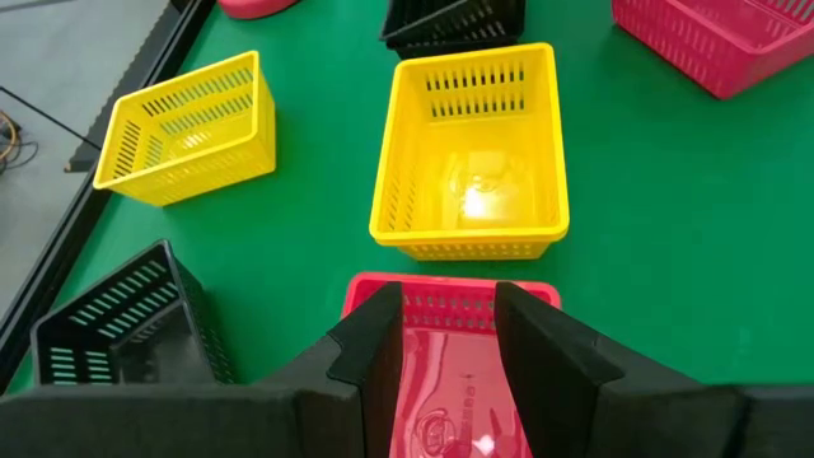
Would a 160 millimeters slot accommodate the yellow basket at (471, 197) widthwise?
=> yes
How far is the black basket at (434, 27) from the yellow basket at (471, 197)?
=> ~142 millimeters
